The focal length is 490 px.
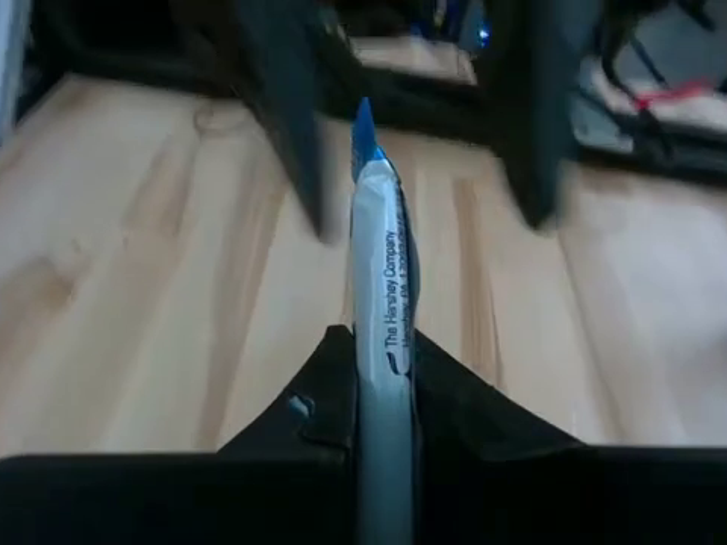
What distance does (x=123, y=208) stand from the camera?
283mm

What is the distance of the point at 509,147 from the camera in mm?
119

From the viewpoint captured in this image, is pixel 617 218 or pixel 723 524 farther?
pixel 617 218

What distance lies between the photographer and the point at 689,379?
276 millimetres

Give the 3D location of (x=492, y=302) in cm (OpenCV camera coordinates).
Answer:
(7.4, 1.7, 28.8)

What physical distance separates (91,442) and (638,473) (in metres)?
0.210

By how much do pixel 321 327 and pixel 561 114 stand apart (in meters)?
0.171

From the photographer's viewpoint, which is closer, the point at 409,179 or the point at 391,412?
the point at 391,412

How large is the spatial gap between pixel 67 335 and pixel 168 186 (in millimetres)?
118

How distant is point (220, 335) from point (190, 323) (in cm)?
1.7

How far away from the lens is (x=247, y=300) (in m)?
0.255

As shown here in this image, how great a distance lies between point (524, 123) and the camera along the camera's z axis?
0.111m

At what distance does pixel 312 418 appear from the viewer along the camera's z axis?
65mm

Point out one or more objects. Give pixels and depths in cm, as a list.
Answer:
- blue-and-white bar [380,288]: 8.7 cm

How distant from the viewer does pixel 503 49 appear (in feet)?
0.414

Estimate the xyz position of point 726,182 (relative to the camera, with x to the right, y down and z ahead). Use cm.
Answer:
(29.3, -7.3, 41.4)

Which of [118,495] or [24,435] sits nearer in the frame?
[118,495]

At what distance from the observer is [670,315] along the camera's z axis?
1.008 ft
